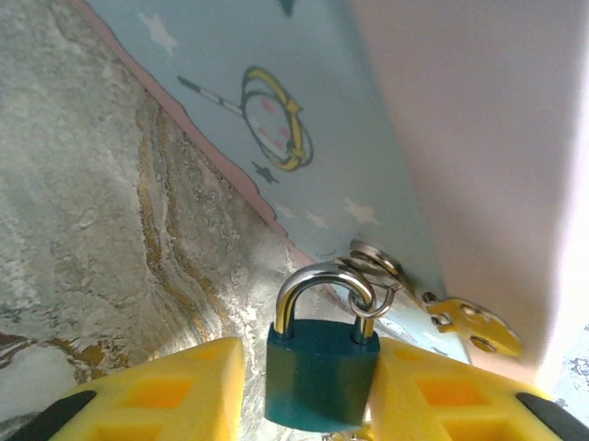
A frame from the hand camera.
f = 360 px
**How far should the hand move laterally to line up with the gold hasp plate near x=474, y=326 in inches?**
1.4 right

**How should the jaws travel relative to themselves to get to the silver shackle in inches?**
0.0 right, then 1.0 up, then 0.1 back

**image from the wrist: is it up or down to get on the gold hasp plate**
up

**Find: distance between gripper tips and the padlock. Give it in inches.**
0.5

